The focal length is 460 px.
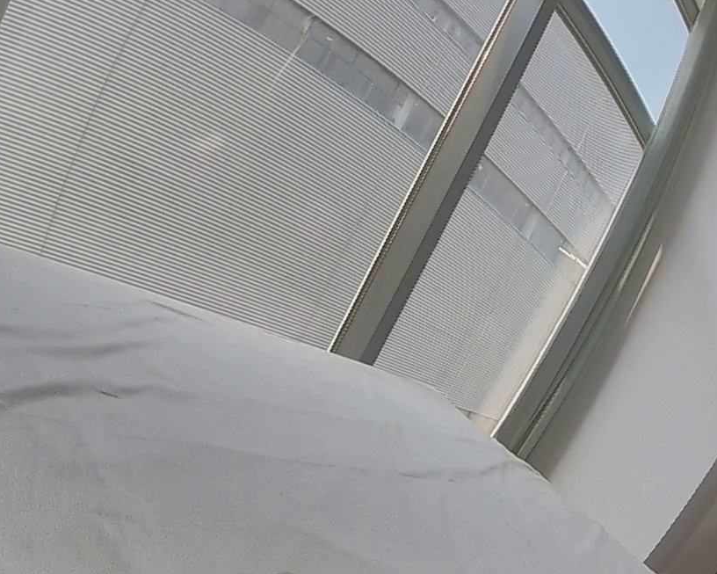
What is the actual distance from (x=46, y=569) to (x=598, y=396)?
87.76 inches

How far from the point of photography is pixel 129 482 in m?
0.357

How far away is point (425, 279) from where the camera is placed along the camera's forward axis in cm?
162.3

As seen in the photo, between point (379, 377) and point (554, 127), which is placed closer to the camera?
point (379, 377)

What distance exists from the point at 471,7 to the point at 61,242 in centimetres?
151.9

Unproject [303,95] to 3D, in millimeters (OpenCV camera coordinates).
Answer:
(-151, -563, 1317)

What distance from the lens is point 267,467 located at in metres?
0.521

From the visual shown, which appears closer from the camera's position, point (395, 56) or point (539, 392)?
point (395, 56)

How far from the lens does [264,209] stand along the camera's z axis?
134.2cm

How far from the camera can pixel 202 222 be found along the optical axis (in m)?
1.248

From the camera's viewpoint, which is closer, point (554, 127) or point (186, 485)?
point (186, 485)

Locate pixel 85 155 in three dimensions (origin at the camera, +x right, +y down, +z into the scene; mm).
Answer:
(-666, -358, 1033)

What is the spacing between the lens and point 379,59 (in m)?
1.411

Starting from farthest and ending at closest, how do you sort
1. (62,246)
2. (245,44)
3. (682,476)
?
(682,476) > (245,44) > (62,246)

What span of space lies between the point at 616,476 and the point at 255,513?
1.947 meters

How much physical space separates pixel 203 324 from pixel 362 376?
0.501 meters

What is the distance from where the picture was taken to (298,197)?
139.2cm

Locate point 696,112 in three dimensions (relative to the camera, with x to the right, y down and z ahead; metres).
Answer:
(1.706, -0.962, 2.043)

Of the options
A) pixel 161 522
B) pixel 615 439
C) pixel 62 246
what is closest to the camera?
pixel 161 522

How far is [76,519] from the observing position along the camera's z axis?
280 millimetres

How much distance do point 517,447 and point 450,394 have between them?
1.565 feet

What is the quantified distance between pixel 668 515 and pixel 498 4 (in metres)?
2.098

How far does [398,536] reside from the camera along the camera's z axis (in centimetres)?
50.7
